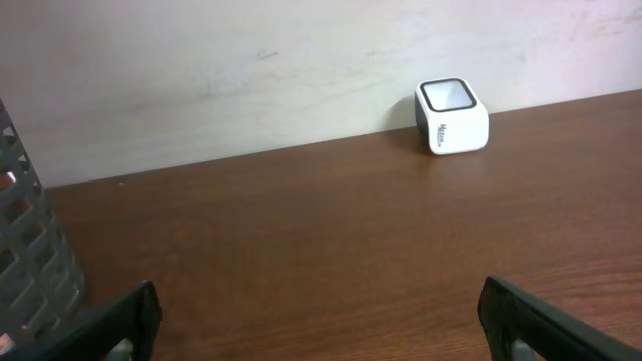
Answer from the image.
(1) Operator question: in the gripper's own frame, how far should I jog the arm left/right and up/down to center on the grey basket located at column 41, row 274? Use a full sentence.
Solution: To center the grey basket located at column 41, row 274 on the tool axis, the gripper moves 222 mm to the left and 107 mm down.
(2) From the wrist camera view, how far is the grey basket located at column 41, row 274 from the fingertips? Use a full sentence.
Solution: Measured from the fingertips, the grey basket located at column 41, row 274 is 277 mm away.
